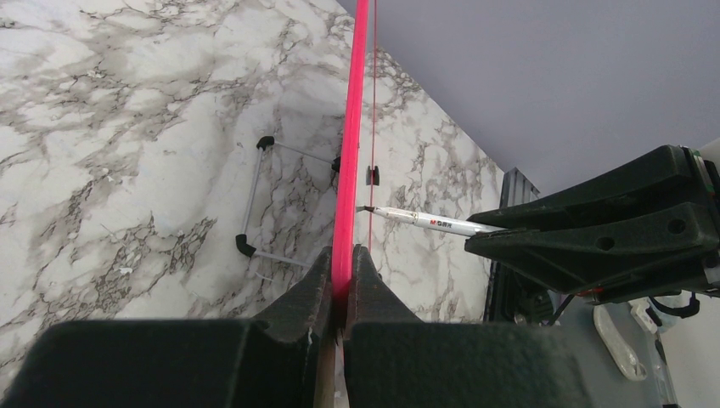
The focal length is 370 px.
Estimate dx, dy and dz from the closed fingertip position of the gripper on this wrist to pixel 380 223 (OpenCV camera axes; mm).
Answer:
(31, 3, 359)

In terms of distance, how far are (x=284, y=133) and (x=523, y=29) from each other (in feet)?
1.672

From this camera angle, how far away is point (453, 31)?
0.721m

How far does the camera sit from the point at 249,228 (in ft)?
1.249

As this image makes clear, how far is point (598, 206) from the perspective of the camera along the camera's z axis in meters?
0.219

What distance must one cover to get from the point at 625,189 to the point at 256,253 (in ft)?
1.018

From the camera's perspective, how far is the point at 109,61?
0.368 m

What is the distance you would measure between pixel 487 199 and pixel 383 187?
284mm

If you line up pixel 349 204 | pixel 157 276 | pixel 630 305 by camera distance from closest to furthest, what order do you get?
pixel 349 204
pixel 157 276
pixel 630 305

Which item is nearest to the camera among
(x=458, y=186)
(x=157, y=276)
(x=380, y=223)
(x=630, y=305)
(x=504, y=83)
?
(x=157, y=276)

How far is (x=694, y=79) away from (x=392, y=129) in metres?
0.534

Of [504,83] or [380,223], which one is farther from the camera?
[504,83]

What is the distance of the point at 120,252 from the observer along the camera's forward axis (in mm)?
299

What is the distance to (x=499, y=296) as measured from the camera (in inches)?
22.69

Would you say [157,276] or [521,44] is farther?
[521,44]

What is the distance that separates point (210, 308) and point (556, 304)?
630mm

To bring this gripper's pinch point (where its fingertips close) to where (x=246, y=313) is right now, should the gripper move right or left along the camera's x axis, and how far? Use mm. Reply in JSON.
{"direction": "left", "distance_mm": 101}

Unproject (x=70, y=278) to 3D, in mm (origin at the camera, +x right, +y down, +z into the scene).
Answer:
(-219, 52, 271)

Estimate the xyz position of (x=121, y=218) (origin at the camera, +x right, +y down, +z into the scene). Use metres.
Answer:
(-0.206, 0.008, 0.311)

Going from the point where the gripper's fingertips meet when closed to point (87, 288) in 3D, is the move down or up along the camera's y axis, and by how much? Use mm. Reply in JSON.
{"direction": "down", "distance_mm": 42}

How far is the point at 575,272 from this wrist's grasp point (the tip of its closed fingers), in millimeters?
172

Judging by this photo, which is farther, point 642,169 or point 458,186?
point 458,186

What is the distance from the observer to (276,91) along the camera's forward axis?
50.0cm

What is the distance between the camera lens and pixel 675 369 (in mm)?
903

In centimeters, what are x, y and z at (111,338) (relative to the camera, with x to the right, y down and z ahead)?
(-2.2, 1.2, 3.2)

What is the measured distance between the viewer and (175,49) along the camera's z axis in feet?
1.395

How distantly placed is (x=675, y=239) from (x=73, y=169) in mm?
421
